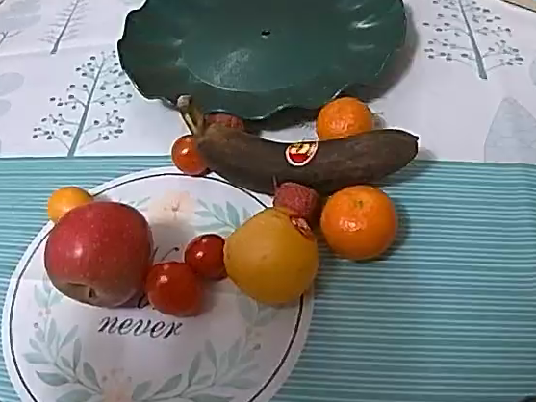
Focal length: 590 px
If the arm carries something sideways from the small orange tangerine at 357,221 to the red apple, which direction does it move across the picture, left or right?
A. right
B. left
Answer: B
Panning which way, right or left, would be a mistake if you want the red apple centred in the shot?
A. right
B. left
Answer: A
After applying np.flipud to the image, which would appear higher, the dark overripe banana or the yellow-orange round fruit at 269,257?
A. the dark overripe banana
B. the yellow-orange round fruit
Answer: B
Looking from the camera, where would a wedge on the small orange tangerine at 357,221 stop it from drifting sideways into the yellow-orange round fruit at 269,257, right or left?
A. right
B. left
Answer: B
